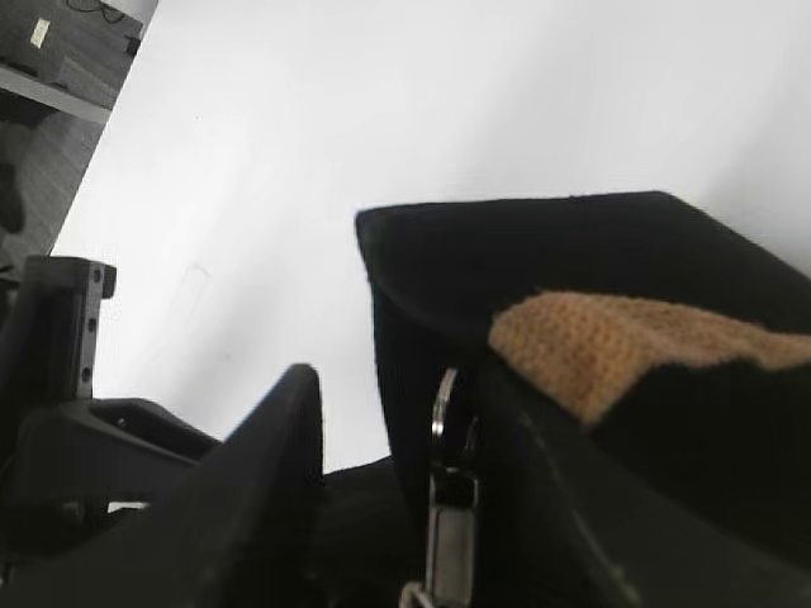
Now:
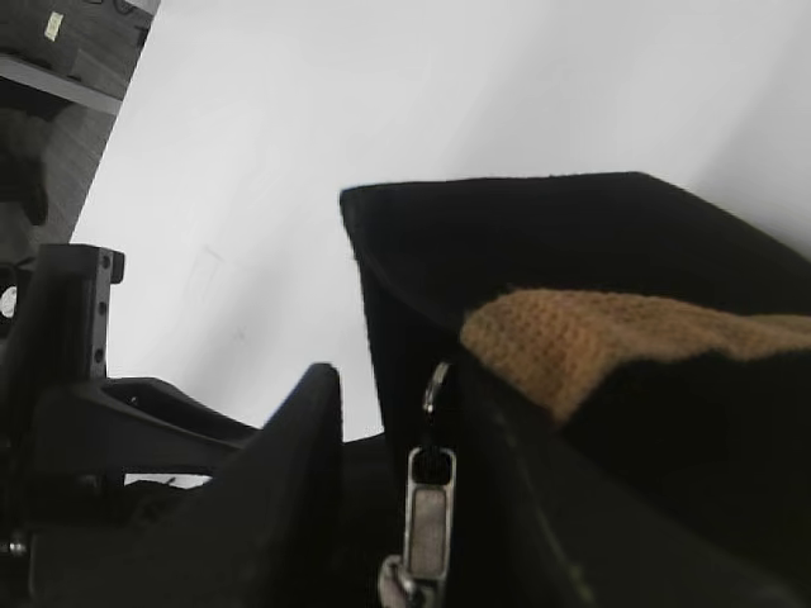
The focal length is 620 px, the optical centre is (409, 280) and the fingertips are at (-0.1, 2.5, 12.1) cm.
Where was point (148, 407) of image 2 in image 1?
[137, 429]
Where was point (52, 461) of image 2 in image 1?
[35, 492]
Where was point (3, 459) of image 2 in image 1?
out of view
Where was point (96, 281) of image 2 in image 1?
[87, 296]
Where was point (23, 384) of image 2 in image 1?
[5, 406]
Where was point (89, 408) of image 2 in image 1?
[77, 431]
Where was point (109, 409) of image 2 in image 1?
[97, 432]
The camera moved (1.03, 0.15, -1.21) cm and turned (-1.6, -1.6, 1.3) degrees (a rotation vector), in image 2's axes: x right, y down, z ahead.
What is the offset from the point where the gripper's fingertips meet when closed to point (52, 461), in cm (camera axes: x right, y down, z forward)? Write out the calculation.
Match in image 1: (35, 492)
Lens distortion: small
Corrected for the turn = (35, 492) rotated by (1.6, 1.6, -1.3) degrees = (66, 478)
Disparity in y = 478 - 461 = 17 px
Pixels from centre = 478 - 280 = 198 px
Depth = (focal length * move down - pixels from centre * move ahead) / disparity = (620 * 0.15 - 198 * (-1.21)) / 17 = (93 - (-239.58)) / 17 = 332.58 / 17 = 19.6 cm
Right of the camera: about -11.1 cm
Down from the camera: about 5.7 cm
From the fingertips = (right, down, depth) - fingertips = (-11.1, 5.7, 19.6) - (-0.1, 2.5, 12.1) = (-11.0, 3.2, 7.5) cm
Would closing now pinch that exact spot? no
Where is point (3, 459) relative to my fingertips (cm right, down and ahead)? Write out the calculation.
Match in image 1: out of view, so can't triangulate
Depth by eye: about 18.7 cm
Right of the camera: about -12.1 cm
Down from the camera: about 5.3 cm
From the fingertips = (right, down, depth) - fingertips = (-12.1, 5.3, 18.7) - (-0.1, 2.5, 12.1) = (-12.0, 2.8, 6.6) cm
Would closing now pinch that exact spot? no
